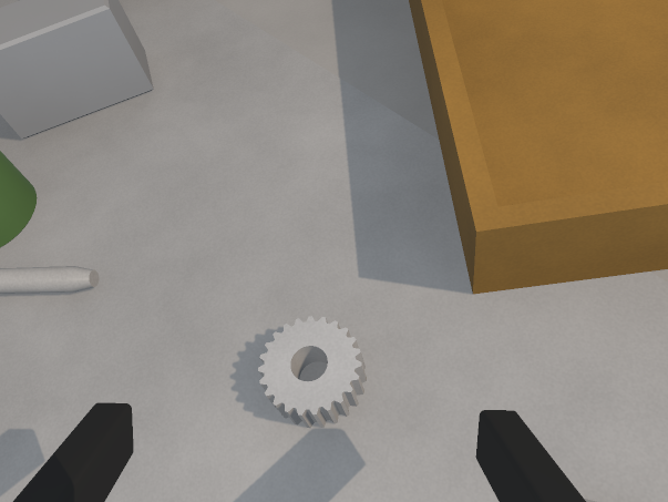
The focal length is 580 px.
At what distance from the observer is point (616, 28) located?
0.657 feet

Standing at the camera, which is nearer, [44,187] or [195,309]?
[195,309]

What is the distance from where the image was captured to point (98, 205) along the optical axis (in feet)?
0.661

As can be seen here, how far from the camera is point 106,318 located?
0.571 ft

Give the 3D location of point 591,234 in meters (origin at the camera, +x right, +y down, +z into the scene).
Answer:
(0.060, -0.004, 0.137)

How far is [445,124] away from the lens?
0.540 ft

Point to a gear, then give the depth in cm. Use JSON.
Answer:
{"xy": [304, 352], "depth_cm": 14.9}

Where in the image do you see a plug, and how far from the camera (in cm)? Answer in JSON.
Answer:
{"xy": [33, 279], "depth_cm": 17.8}

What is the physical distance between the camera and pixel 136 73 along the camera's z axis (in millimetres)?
223

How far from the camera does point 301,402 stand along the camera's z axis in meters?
0.138

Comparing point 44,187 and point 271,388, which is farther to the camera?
point 44,187

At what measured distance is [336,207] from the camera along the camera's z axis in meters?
0.183

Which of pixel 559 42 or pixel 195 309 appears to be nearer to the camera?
pixel 195 309

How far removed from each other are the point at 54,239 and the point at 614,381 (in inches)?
6.93

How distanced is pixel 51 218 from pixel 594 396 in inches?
7.08

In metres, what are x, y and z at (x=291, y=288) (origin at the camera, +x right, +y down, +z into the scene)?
(-0.012, 0.011, 0.169)

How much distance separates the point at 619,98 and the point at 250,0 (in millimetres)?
157

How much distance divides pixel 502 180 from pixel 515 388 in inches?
2.48

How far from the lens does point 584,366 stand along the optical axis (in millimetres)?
142

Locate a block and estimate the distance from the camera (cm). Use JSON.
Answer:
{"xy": [55, 55], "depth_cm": 20.7}
